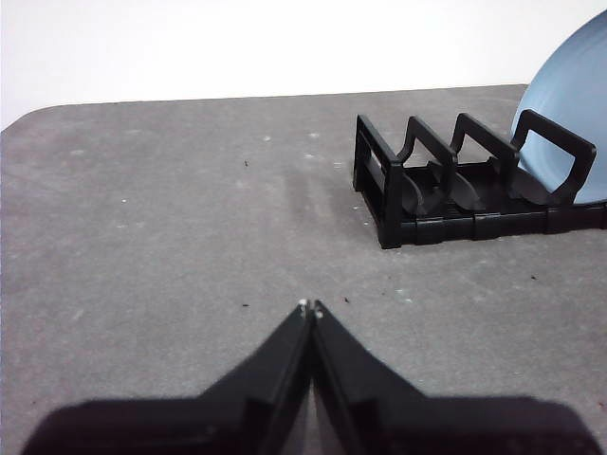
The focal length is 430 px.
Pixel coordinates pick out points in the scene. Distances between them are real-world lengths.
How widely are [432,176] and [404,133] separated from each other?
0.592 feet

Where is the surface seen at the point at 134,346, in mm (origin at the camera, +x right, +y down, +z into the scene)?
(-112, 75, 274)

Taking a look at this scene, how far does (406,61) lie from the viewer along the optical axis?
2.499ft

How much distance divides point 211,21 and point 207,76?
8.5 cm

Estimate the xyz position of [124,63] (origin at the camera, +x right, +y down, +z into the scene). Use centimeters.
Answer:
(-30.0, -26.5, 69.9)

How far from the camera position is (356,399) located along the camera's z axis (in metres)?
0.076

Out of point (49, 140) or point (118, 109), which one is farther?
point (118, 109)

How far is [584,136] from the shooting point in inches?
16.30

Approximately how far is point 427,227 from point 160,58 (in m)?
0.554

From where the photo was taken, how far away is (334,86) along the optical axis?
2.519 feet

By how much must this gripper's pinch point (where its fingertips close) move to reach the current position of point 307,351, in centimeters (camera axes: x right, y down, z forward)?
(-0.2, 0.2, -1.2)

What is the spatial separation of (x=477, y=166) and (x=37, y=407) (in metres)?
0.423

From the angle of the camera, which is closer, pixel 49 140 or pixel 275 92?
pixel 49 140

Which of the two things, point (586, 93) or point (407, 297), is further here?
point (586, 93)

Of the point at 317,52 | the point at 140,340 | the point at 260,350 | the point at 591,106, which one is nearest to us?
the point at 260,350

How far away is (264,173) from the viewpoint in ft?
1.601

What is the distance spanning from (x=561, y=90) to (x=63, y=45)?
2.287 feet

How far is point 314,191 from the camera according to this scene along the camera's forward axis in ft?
1.485

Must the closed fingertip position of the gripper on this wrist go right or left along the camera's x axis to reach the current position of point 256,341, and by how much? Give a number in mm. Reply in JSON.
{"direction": "left", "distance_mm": 36}

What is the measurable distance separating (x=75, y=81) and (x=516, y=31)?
753 mm

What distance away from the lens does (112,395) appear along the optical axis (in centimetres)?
24.3

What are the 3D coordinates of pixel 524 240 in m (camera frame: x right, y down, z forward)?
(0.185, 0.010, 0.376)

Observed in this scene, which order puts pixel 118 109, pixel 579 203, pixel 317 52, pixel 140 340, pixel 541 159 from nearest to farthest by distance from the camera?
1. pixel 140 340
2. pixel 579 203
3. pixel 541 159
4. pixel 118 109
5. pixel 317 52

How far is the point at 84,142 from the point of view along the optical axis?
567 mm

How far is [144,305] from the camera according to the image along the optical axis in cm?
30.4

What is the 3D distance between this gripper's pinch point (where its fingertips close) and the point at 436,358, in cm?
16.9

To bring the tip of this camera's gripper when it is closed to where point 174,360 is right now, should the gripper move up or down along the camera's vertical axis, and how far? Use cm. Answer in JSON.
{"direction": "down", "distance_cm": 5.1}
